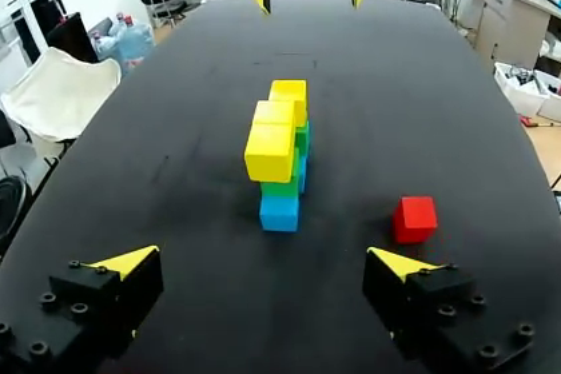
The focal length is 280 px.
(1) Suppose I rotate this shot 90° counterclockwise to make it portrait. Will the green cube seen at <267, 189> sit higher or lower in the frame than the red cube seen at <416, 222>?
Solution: lower
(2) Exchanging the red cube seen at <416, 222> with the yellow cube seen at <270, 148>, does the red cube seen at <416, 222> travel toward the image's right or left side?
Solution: left
